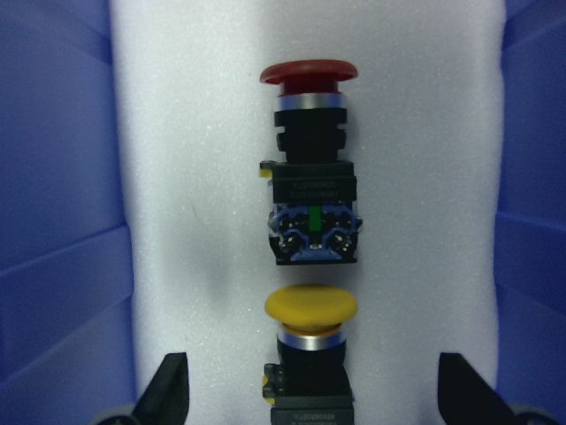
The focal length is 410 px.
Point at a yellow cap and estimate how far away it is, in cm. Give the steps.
Pixel: (313, 307)
Edges: (265, 308), (356, 308)
Span in the image = 356 - 265 = 91 px
Actual span ~ 3.7 cm
Distance from the camera = focal length * actual span / span in the image = 410 * 3.7 / 91 = 16.7 cm
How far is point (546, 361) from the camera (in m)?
0.157
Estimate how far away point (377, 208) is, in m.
0.188
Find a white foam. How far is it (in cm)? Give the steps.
Pixel: (197, 132)
Edges: (127, 212), (493, 212)
Span in the image = 493 - 127 = 366 px
Actual span ~ 16.8 cm
Distance from the camera = focal length * actual span / span in the image = 410 * 16.8 / 366 = 18.8 cm
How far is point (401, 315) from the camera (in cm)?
19.3
